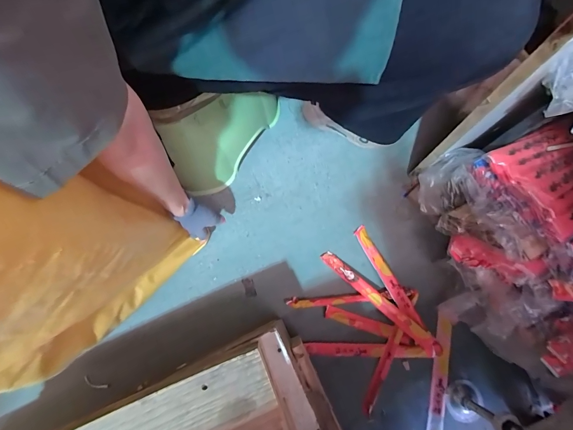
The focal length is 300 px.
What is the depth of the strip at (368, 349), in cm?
60.3
